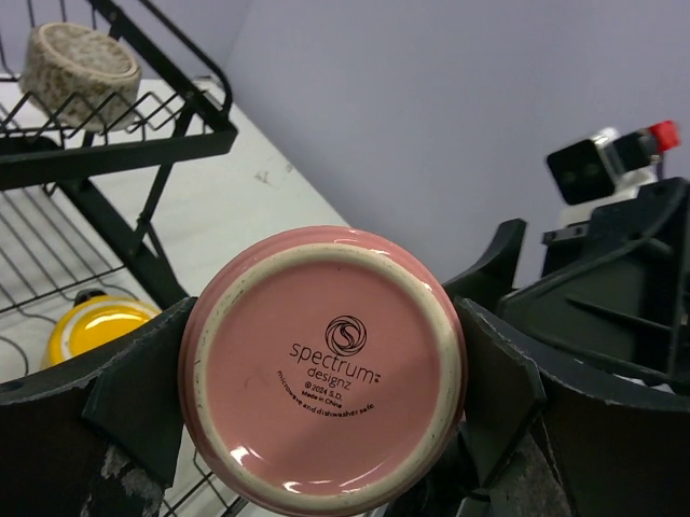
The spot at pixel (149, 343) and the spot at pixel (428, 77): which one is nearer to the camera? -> I'd say the spot at pixel (149, 343).
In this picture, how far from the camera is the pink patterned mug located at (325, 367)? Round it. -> That's 5 inches.
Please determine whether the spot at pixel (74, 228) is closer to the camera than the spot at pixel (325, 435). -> no
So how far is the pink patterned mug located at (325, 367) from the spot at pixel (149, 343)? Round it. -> It's about 2 inches.
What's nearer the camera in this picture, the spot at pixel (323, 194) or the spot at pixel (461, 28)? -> The spot at pixel (461, 28) is in front.
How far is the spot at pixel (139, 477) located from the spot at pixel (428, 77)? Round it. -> 28 inches
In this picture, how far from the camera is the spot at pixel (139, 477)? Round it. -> Roughly 4 inches from the viewpoint.
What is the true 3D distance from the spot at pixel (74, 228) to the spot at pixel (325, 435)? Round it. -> roughly 18 inches
